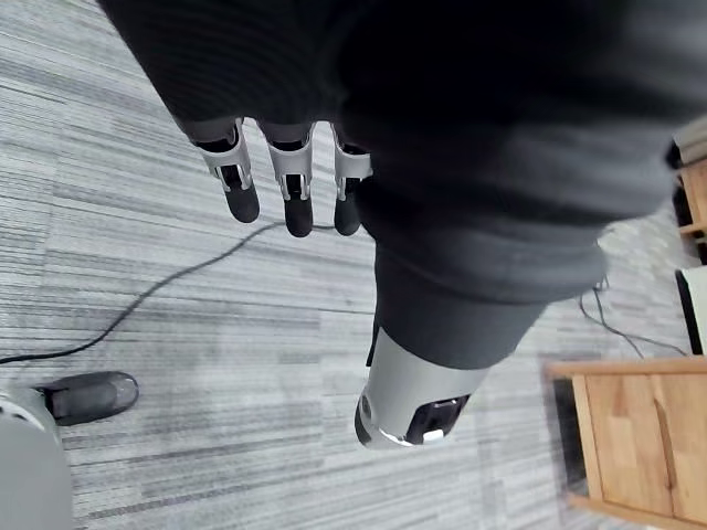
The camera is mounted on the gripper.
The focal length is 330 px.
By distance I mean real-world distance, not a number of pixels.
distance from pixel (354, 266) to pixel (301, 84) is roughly 73 centimetres
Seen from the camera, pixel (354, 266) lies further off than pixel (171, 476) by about 24 centimetres.
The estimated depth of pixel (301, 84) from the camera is 7 centimetres.
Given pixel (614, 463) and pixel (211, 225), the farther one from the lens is pixel (614, 463).
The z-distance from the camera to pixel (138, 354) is 57 centimetres.
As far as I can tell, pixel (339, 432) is 72 centimetres from the camera.
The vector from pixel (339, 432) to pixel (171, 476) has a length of 32 centimetres.
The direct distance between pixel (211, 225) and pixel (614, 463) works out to 120 centimetres.
